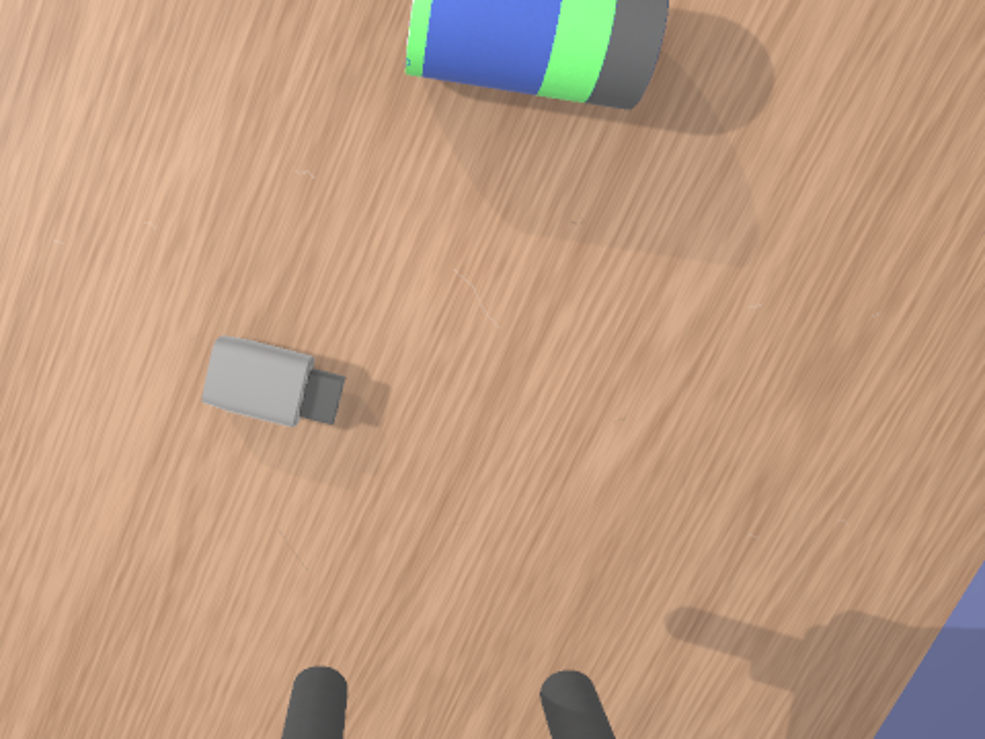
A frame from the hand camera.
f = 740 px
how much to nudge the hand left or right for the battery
2.1 centimeters right
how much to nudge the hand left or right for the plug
3.8 centimeters left
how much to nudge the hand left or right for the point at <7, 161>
10.1 centimeters left
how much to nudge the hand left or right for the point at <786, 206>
8.5 centimeters right
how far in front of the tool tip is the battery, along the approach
approximately 4.4 centimeters
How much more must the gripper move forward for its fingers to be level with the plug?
approximately 5.6 centimeters
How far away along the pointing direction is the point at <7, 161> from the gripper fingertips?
approximately 7.1 centimeters
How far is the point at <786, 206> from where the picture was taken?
approximately 17.6 centimeters
